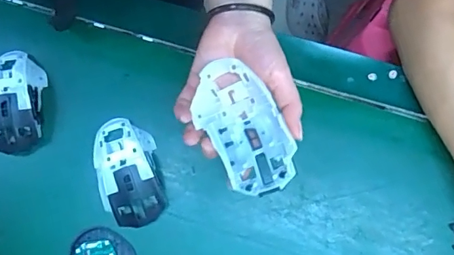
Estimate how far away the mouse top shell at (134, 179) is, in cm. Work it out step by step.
Endpoints: (117, 118), (139, 227)
Real span ≈ 12.0 cm
Span in pixels = √((139 - 117)² + (227 - 118)²) = 111 px
Focal length ≈ 460 px
Depth = focal length · real span / span in pixels = 460 · 12.0 / 111 = 49.7 cm
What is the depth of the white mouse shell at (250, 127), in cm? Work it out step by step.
Endpoints: (206, 65), (281, 190)
Real span ≈ 12.6 cm
Span in pixels = √((281 - 206)² + (190 - 65)²) = 146 px
Depth = focal length · real span / span in pixels = 460 · 12.6 / 146 = 39.7 cm
